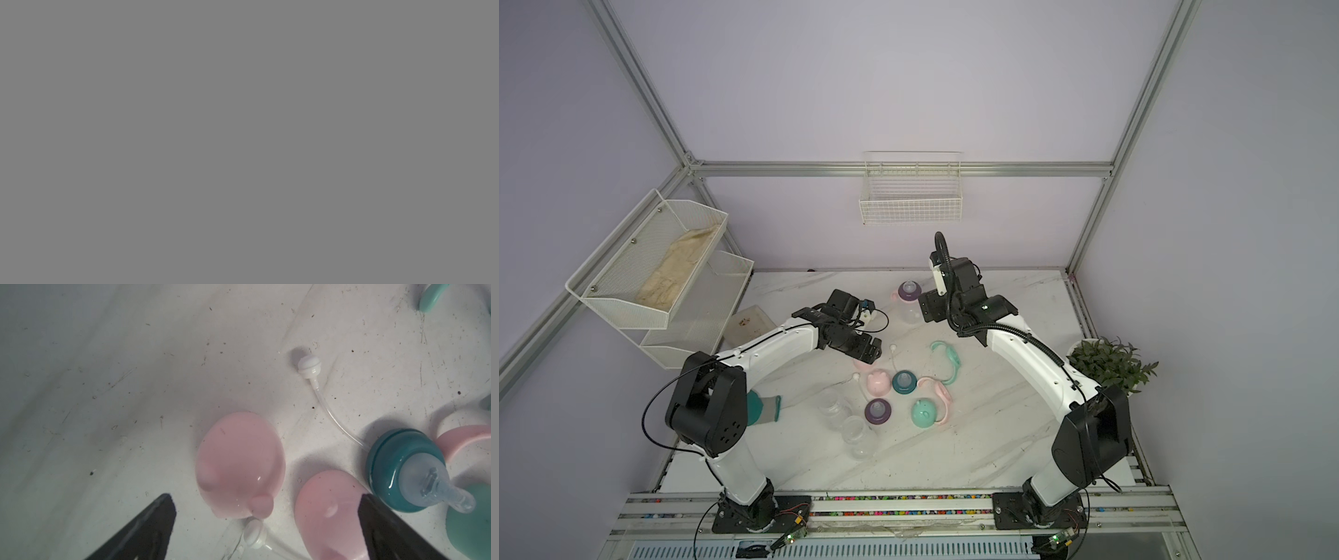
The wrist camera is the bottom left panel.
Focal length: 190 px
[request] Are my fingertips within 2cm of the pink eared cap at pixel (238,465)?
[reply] No
